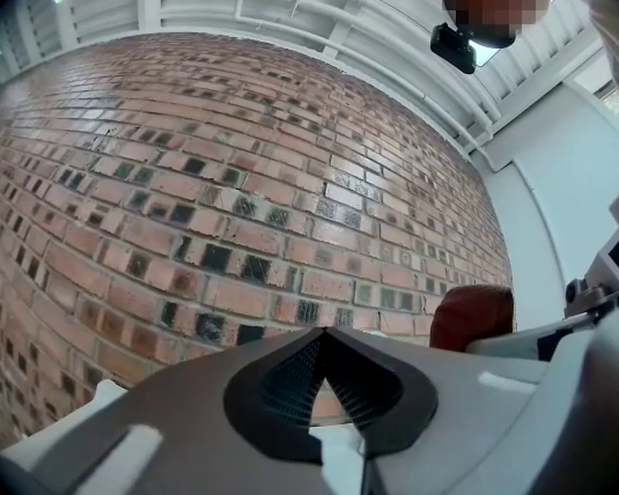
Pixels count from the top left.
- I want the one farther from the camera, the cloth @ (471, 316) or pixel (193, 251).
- Pixel (193, 251)
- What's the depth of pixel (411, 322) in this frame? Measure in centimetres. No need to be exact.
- 40 cm
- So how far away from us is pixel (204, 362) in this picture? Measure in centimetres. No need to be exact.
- 6 cm
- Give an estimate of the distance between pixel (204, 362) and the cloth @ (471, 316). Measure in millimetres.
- 188 mm
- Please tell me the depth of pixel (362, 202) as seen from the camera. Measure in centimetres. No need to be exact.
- 47 cm
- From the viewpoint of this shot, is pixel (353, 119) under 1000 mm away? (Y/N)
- Y
